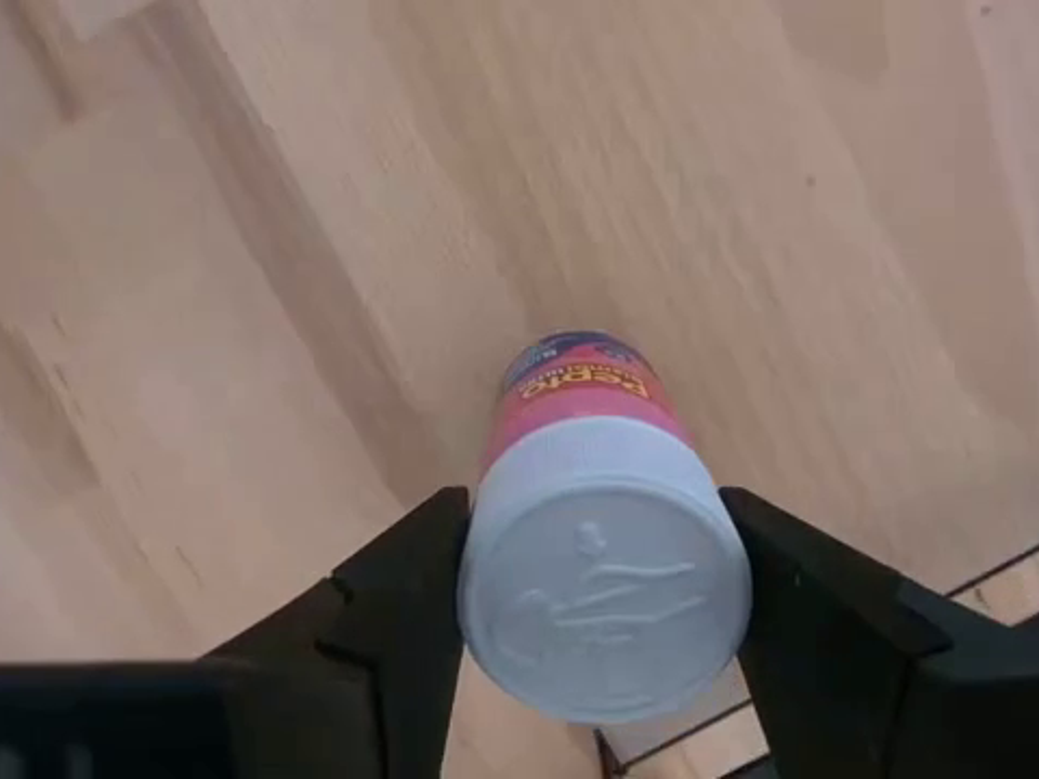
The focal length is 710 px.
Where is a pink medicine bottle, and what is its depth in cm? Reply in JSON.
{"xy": [583, 509], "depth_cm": 8.4}
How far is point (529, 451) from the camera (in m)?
0.096
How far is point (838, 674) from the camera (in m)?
0.071
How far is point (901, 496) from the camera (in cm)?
17.0
